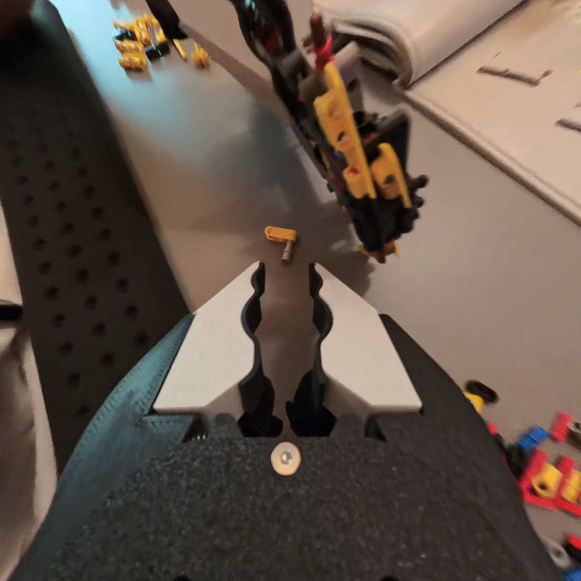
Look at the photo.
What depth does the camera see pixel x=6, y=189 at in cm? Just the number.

19.4

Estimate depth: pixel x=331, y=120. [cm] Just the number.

7.5

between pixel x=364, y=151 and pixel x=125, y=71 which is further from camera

pixel x=125, y=71

